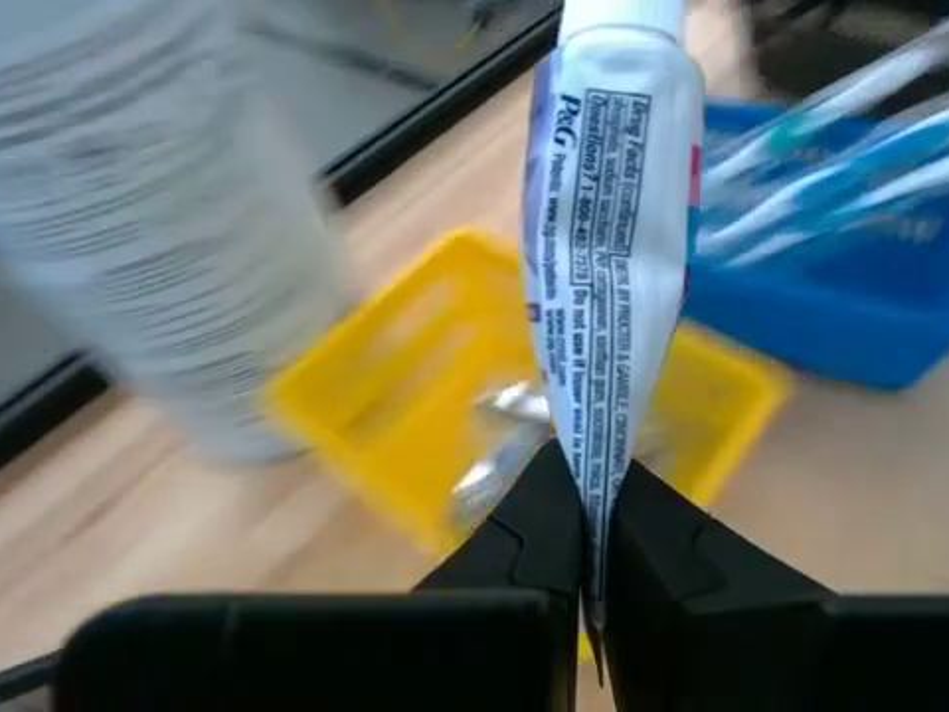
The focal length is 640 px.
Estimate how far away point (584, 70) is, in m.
0.084
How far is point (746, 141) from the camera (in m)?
0.288
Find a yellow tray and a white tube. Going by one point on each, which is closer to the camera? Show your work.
Yellow tray: at (360, 406), depth: about 27.2 cm
White tube: at (607, 238), depth: about 8.4 cm
Depths: 8.4 < 27.2
Closer to the camera: white tube
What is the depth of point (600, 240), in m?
0.084
